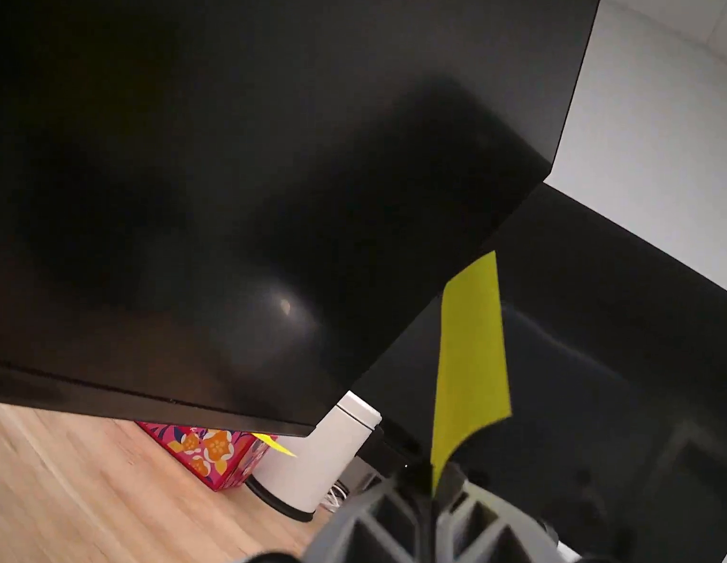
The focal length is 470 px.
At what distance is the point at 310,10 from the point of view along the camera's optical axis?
0.147m

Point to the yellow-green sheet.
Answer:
(468,371)

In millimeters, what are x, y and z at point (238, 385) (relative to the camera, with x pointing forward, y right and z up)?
(260, -71, -57)

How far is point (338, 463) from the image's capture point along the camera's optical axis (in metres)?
0.905

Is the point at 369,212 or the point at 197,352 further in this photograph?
the point at 369,212

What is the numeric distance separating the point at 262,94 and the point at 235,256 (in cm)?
6.6

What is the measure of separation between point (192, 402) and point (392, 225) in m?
0.149

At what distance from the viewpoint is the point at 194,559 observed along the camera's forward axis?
0.516 meters

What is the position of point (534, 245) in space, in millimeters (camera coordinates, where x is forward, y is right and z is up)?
(1359, 509, 119)

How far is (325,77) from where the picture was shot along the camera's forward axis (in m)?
0.171

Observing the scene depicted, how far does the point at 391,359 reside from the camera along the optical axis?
1361 mm

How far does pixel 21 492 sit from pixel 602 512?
4.023ft

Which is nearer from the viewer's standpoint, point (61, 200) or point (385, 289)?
point (61, 200)

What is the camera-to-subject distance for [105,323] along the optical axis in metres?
0.161

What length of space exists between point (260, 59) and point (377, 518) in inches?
5.25

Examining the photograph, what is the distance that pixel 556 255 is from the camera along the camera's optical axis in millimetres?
1332

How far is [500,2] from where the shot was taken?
0.215 metres

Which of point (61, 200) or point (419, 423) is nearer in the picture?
point (61, 200)
